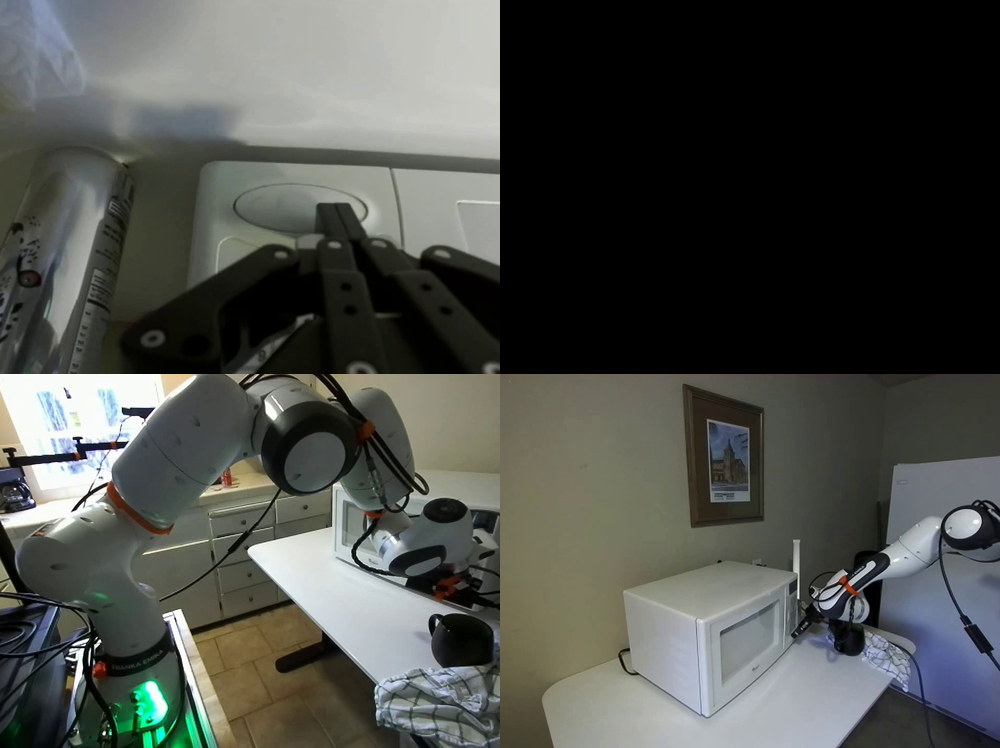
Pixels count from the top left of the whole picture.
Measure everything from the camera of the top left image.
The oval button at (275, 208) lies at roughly 7.3 inches from the camera.
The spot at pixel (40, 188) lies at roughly 7.7 inches from the camera.
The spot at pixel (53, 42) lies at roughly 5.8 inches from the camera.
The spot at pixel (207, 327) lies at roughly 3.6 inches from the camera.
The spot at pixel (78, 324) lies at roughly 6.5 inches from the camera.
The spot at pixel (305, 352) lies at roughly 3.3 inches from the camera.
